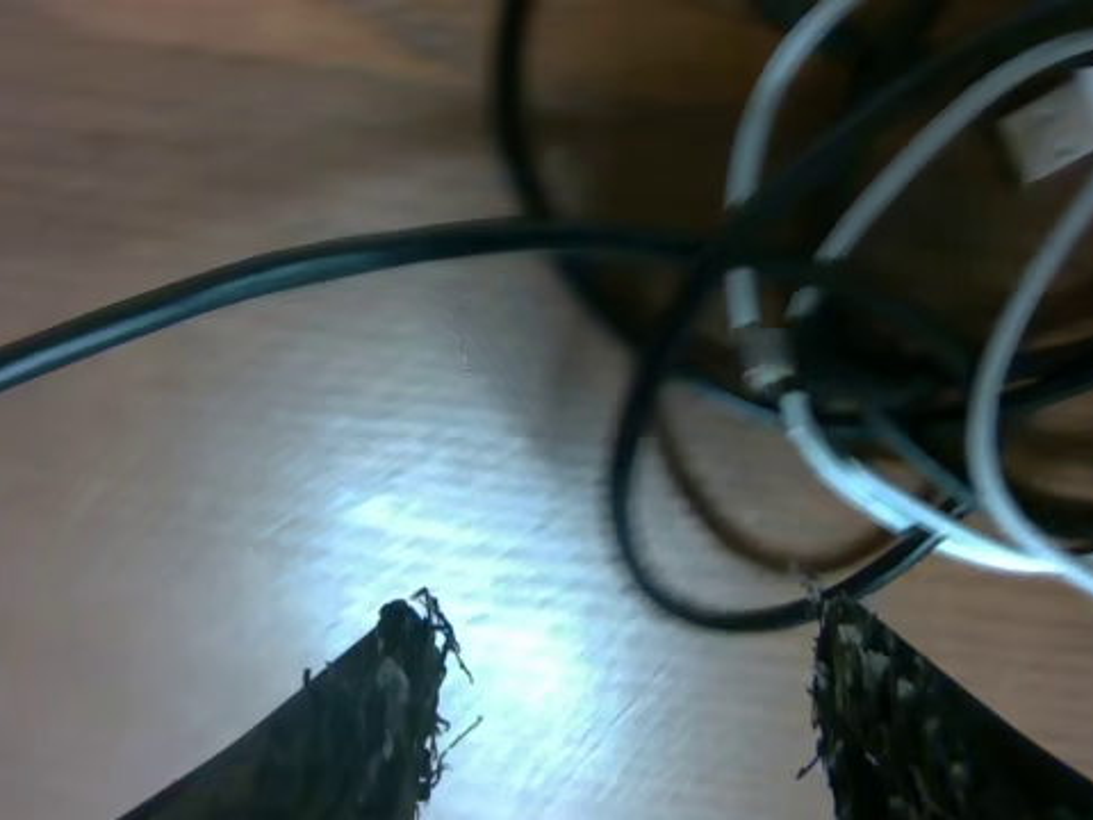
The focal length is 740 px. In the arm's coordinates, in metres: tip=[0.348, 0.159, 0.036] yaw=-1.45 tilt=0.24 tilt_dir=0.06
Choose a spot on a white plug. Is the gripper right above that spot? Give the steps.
White plug: at (1075, 121)
Going straight down, the gripper lands at: (607, 540)
Offset right in the image ≈ 0.079 m
Offset up in the image ≈ 0.076 m
Image right, in the arm's axes = (cos(yaw), sin(yaw)) = (cos(-1.45), sin(-1.45)) = (0.121, -0.993)
Image up, in the arm's axes = (-sin(yaw), cos(yaw)) = (0.993, 0.121)
Move = offset right * image right + offset up * image up = 0.079 * (0.121, -0.993) + 0.076 * (0.993, 0.121) = (0.085, -0.069) m
Goal = tip + move = (0.348, 0.159) + (0.085, -0.069) = (0.433, 0.090) m
Length of the move = sqrt(0.085^2 + (-0.069)^2) = 0.109 m
Lined up (within 0.02 m)? 0.109 >= 0.02, so no
